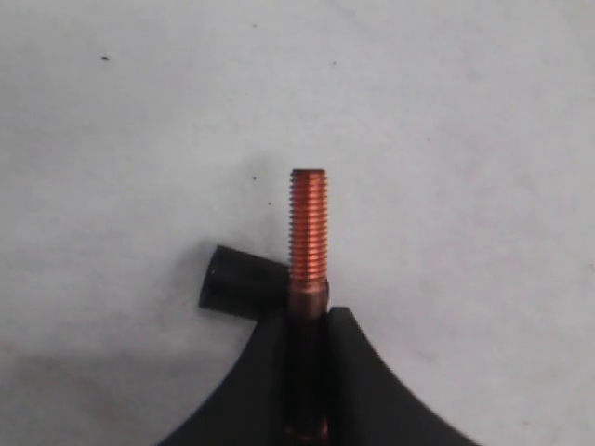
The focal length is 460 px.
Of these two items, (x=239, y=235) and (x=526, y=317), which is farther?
(x=526, y=317)

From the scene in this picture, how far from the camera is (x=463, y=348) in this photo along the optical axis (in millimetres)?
156

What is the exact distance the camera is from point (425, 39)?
0.464 feet

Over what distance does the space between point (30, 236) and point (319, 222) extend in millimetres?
83

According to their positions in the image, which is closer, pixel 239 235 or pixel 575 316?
pixel 239 235

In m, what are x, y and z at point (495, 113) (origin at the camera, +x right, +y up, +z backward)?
(0.062, 0.029, -0.149)

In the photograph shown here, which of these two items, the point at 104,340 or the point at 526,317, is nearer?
the point at 104,340

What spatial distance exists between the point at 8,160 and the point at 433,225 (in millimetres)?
126

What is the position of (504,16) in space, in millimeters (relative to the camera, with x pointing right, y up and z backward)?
(63, 59, -145)

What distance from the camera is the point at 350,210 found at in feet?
0.472

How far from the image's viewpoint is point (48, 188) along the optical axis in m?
0.127

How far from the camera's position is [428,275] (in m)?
0.151

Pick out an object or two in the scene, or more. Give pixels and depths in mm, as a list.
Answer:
- bolt (309,228): 105 mm
- sleeve (230,277): 132 mm

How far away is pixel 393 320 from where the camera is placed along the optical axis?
0.494 ft

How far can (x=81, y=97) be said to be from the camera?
0.126 m

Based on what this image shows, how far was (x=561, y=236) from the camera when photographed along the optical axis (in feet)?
0.519

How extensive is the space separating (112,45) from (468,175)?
11.4cm
